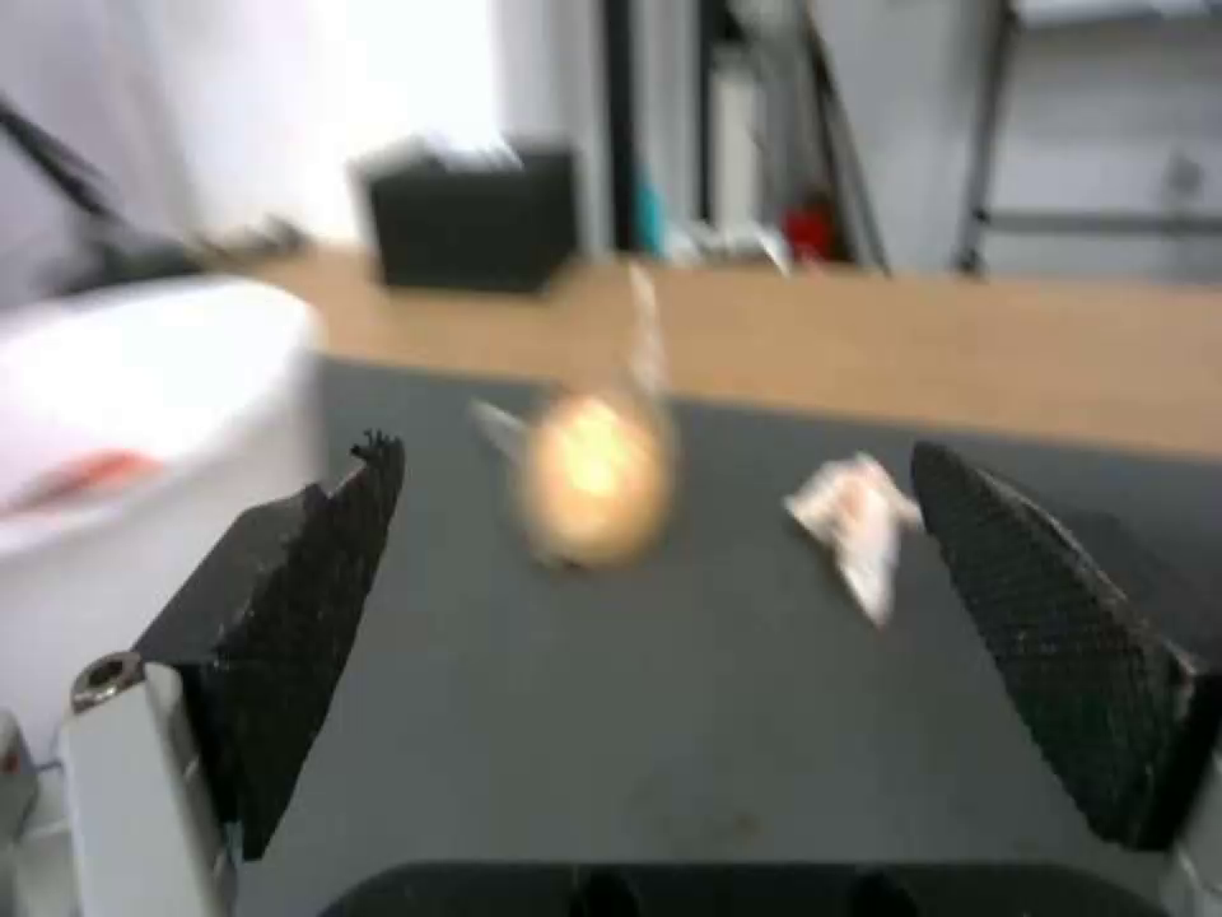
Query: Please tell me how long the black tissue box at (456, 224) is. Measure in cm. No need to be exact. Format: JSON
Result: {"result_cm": 21}
